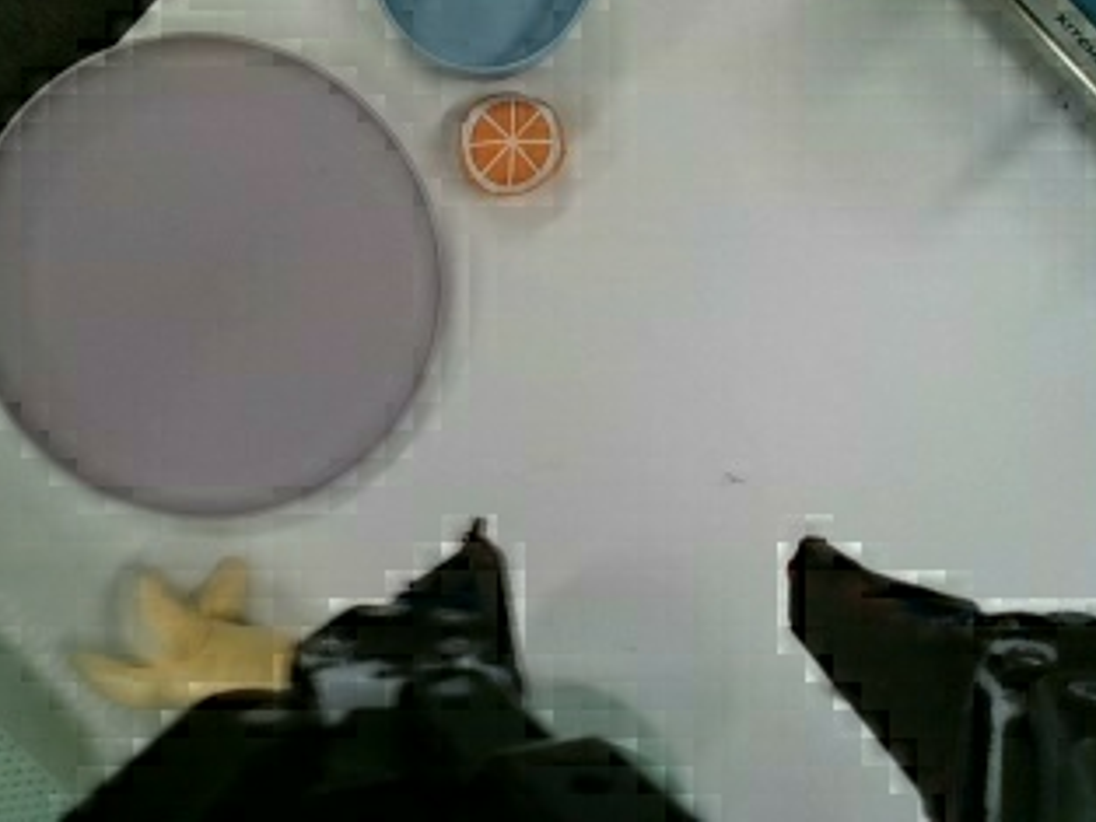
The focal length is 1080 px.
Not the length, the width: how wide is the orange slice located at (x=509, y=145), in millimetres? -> 46 millimetres.
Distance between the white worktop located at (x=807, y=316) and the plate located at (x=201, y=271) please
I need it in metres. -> 0.279 metres.
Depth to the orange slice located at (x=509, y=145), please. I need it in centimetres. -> 48.3 centimetres.
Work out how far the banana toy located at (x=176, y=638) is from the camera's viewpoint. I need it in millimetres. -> 476 millimetres.
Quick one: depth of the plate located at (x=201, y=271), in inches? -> 19.1 inches.
